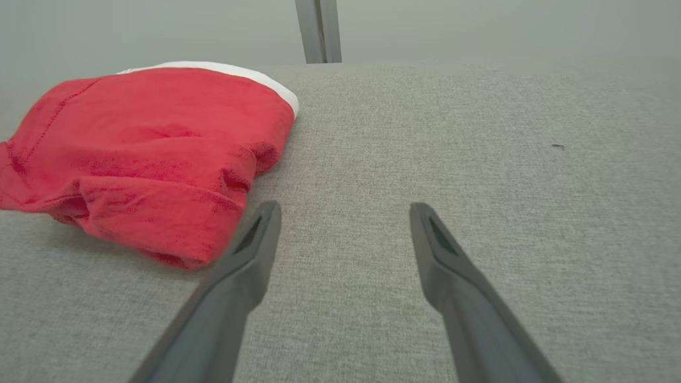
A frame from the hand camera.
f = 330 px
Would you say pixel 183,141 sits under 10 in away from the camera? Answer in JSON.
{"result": true}
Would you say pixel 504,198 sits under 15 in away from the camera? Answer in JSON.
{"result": true}
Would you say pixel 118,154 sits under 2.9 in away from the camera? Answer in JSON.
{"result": false}
